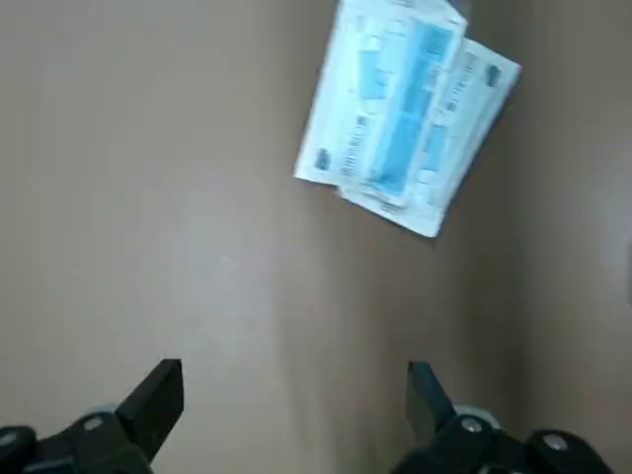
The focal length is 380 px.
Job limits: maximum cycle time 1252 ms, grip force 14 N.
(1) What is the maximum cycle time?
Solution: 1252 ms
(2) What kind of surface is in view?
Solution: A smooth, brownish, slightly shiny surface
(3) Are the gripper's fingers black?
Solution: Yes, they're black
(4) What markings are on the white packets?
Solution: Blue panels and dark print
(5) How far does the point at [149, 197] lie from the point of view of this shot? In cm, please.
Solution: 49.0 centimeters
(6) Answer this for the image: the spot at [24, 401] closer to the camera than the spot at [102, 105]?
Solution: no
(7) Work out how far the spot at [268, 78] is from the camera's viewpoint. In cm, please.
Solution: 47.0 centimeters
